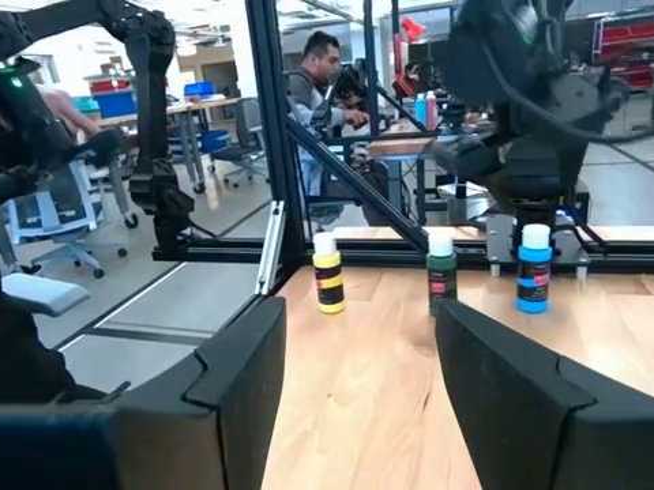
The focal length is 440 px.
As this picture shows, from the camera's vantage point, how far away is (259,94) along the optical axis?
0.64 metres

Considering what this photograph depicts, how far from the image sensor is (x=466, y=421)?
90mm

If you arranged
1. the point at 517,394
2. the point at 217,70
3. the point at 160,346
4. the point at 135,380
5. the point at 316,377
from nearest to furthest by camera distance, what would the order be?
the point at 517,394 < the point at 316,377 < the point at 135,380 < the point at 160,346 < the point at 217,70

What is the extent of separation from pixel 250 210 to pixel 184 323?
1928 millimetres

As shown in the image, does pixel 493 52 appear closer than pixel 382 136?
Yes

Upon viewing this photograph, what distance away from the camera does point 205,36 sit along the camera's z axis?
15.131 feet

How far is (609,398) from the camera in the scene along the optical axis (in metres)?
0.06

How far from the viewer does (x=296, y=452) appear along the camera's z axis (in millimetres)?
354

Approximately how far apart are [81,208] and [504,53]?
3.28 metres

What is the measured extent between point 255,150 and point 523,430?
5240 millimetres

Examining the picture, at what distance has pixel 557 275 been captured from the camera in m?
0.59

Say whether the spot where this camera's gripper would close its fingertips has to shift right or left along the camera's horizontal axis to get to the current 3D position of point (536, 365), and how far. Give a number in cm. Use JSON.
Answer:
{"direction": "right", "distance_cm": 2.4}

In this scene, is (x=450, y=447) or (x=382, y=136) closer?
(x=450, y=447)

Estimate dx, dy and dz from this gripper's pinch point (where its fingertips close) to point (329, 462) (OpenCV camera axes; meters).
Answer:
(-0.009, 0.150, 0.232)

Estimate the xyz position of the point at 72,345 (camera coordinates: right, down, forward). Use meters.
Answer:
(-1.266, 0.499, 2.191)

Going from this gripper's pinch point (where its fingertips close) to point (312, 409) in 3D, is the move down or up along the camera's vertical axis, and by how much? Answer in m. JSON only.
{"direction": "down", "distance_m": 0.130}

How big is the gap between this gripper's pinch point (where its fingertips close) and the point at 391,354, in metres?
0.37

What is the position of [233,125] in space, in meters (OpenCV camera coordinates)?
(-1.063, -1.358, 5.025)

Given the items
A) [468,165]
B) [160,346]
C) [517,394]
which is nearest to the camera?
[517,394]

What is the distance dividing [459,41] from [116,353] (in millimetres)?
2165

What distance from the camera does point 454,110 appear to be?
1972mm

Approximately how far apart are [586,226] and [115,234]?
3875 millimetres

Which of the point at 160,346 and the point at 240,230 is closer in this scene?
the point at 160,346

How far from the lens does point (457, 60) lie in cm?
33.1

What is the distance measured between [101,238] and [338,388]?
3.79m

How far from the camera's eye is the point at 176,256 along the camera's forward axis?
802 millimetres

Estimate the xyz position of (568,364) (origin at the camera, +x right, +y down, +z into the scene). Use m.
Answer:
(0.039, 0.019, 0.072)
